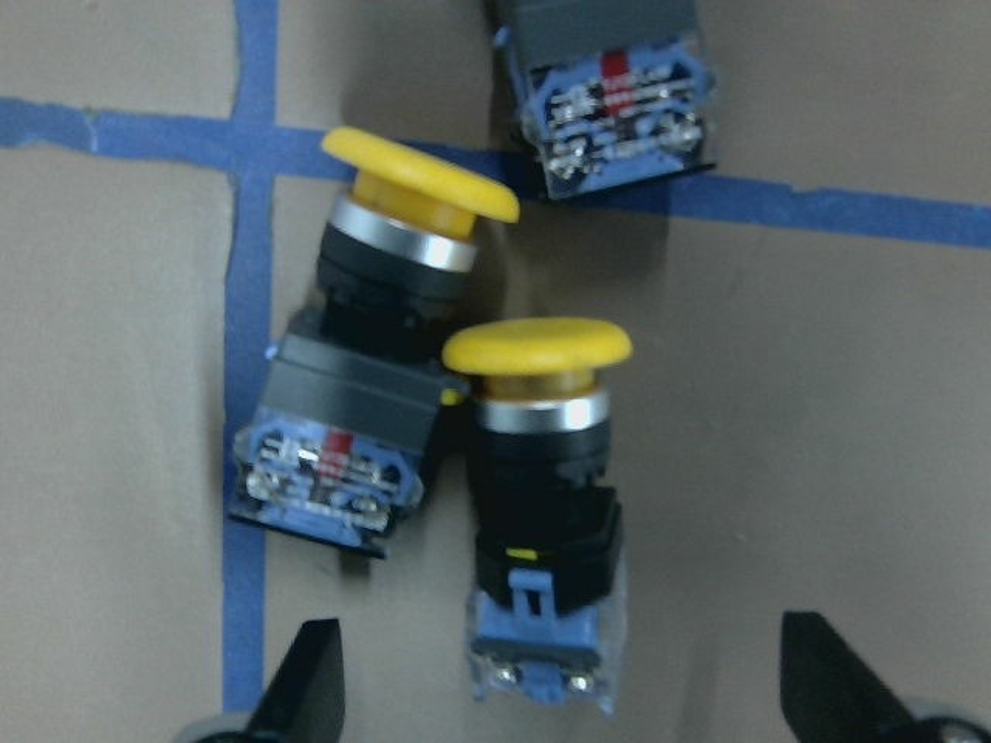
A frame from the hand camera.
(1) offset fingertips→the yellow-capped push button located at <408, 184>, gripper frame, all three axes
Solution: 0.029 metres left, 0.094 metres up, 0.021 metres back.
